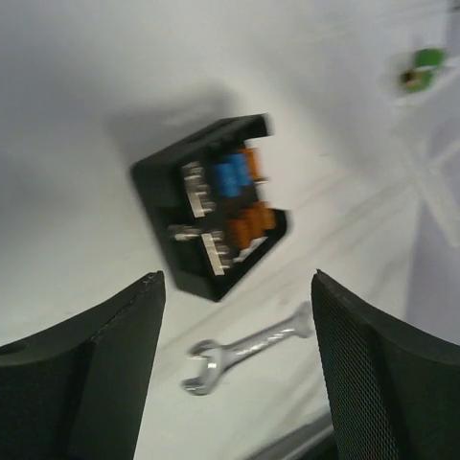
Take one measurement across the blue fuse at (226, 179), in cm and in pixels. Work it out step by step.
Physical size ~ 2.0 cm
Edge pixels: (222, 163), (231, 197)
Size in pixels = sqrt((231 - 222)**2 + (197 - 163)**2) = 35 px
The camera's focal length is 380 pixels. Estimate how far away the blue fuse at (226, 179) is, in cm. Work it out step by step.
Distance = focal length * physical size / size in pixels = 380 * 2.0 / 35 = 21.7 cm
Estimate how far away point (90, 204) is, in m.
0.183
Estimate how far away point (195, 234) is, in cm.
20.0
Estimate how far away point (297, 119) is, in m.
0.317
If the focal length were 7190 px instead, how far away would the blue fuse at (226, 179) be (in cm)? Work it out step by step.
Distance = focal length * physical size / size in pixels = 7190 * 2.0 / 35 = 410.9 cm
